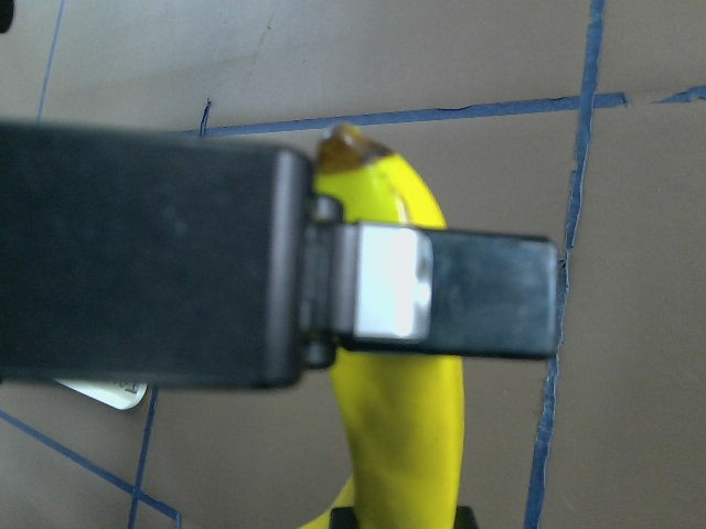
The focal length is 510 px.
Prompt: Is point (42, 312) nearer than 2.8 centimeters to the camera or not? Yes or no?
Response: No.

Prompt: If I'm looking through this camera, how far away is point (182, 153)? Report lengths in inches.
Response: 2.7 inches.

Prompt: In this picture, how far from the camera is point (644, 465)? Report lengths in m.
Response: 0.301 meters.

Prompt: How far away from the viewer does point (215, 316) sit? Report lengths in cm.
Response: 6.9 centimeters.

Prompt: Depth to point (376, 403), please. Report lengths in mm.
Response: 112 millimeters.

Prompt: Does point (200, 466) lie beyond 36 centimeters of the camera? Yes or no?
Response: Yes.

